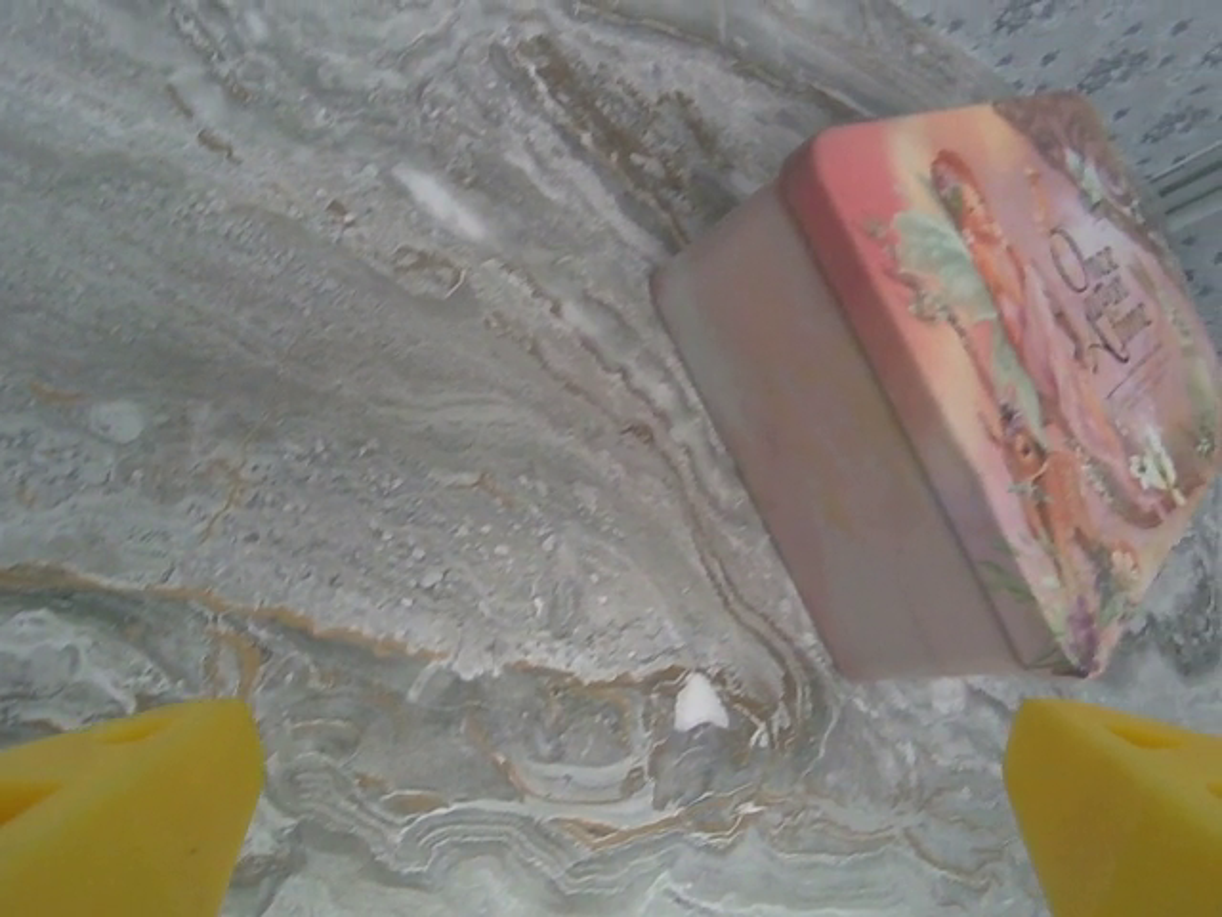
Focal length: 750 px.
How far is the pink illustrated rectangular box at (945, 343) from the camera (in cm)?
22.0
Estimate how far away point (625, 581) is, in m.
0.24
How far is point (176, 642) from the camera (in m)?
0.17
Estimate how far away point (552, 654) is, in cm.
21.6
